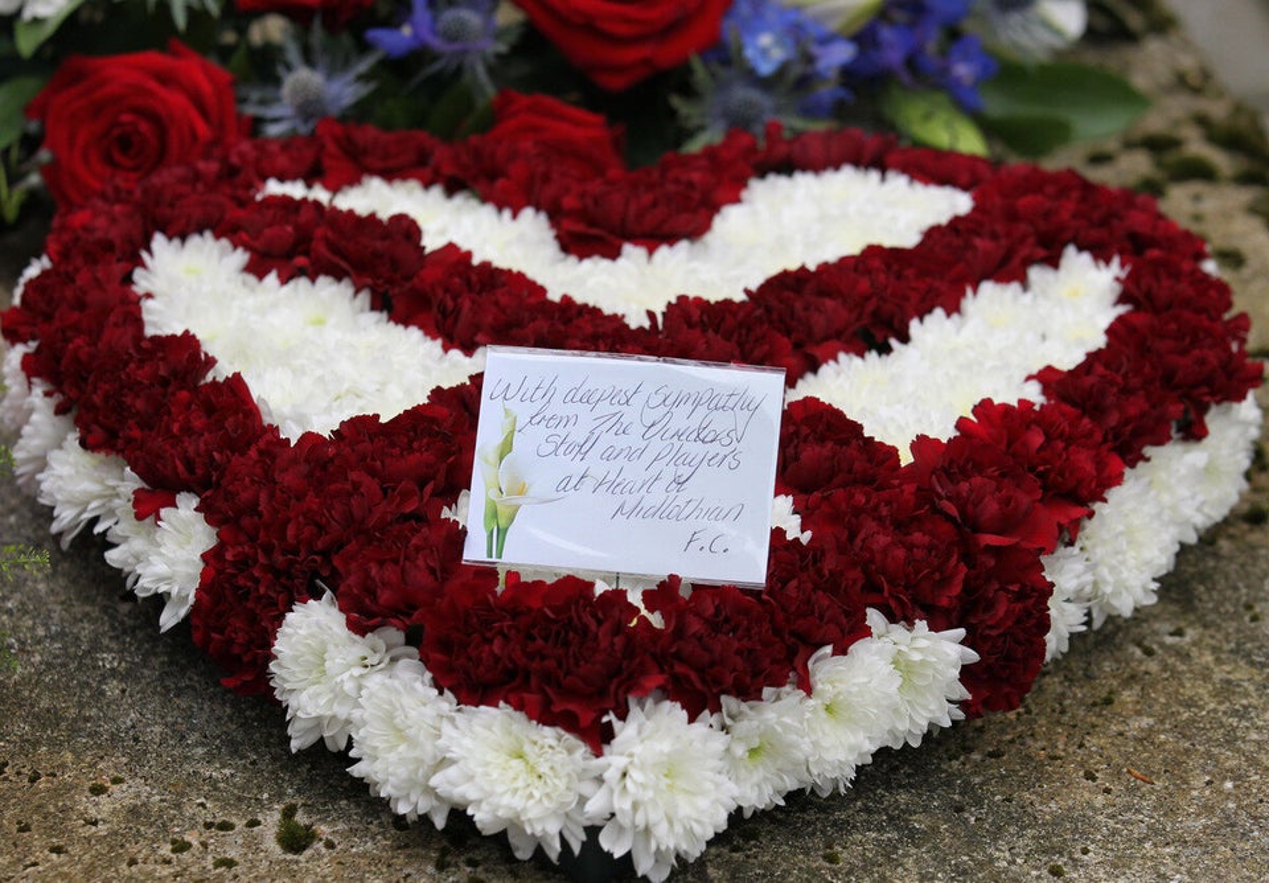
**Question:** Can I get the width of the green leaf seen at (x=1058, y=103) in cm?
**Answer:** roughly 4.5 cm

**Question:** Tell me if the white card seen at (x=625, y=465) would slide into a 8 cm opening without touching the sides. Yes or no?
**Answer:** no

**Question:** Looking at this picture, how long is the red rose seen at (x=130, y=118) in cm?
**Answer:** roughly 8.9 cm

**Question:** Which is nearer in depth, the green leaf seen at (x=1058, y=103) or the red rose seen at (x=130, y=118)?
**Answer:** the red rose

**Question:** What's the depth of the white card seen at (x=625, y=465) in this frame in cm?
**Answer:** roughly 77.5 cm

